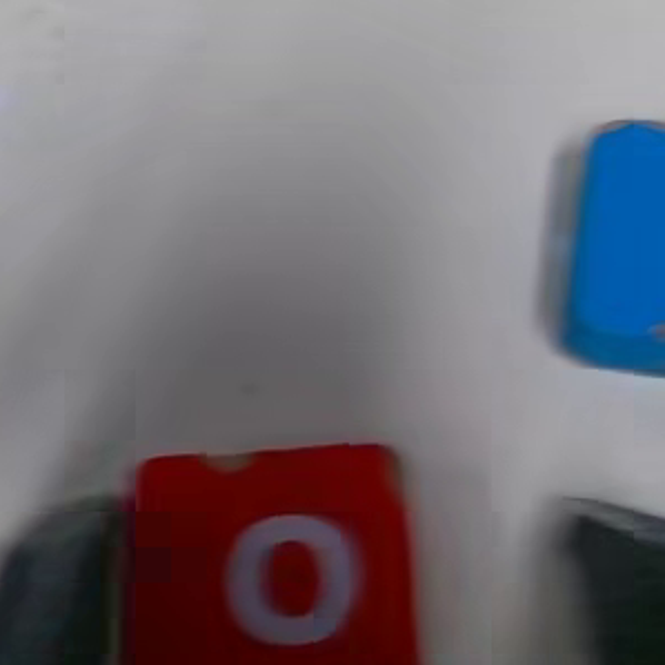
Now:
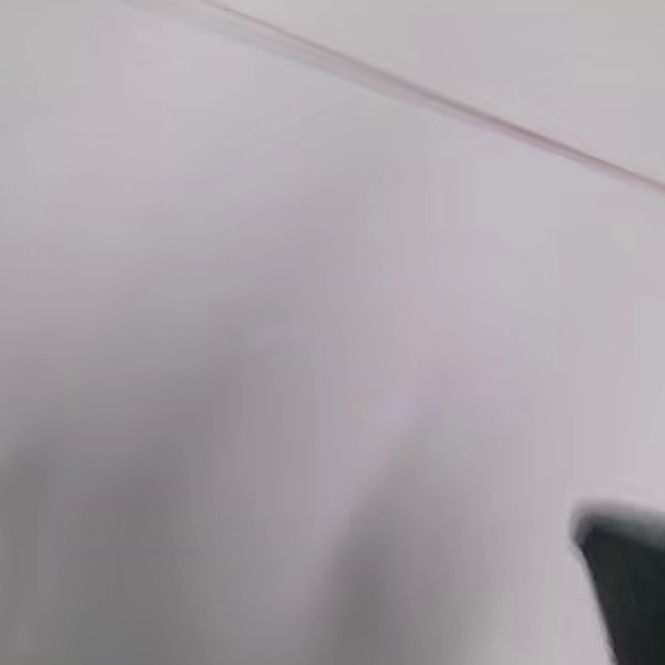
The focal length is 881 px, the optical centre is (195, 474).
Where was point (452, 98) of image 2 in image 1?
out of view
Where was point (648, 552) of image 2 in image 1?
on the gripper
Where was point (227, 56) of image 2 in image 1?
out of view
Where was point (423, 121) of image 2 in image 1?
out of view
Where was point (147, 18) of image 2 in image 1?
out of view
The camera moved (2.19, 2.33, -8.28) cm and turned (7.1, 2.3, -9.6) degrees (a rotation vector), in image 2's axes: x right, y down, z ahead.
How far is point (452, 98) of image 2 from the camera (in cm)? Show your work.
In image 1: out of view, so can't triangulate
Depth ≈ 22.7 cm
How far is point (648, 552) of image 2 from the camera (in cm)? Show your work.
In image 1: it moves with the camera, so can't triangulate
Depth ≈ 8.4 cm
